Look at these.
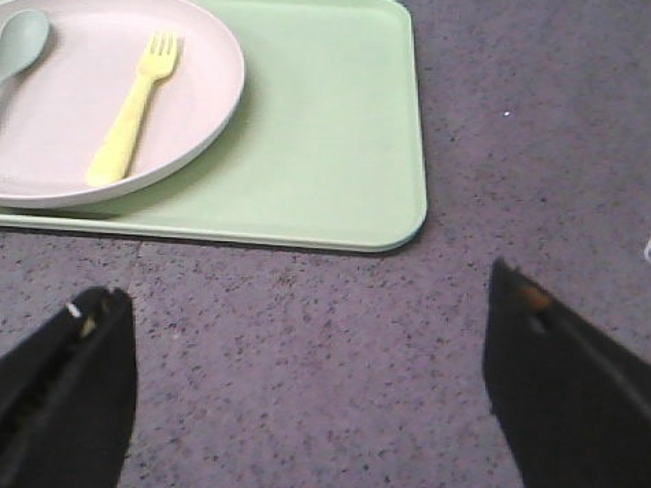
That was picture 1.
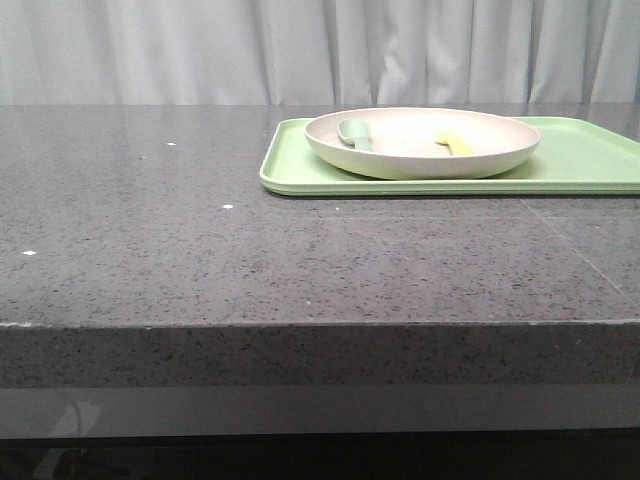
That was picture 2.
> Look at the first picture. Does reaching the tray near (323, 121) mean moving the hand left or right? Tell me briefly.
right
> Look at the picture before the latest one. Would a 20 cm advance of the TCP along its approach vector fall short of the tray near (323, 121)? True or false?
true
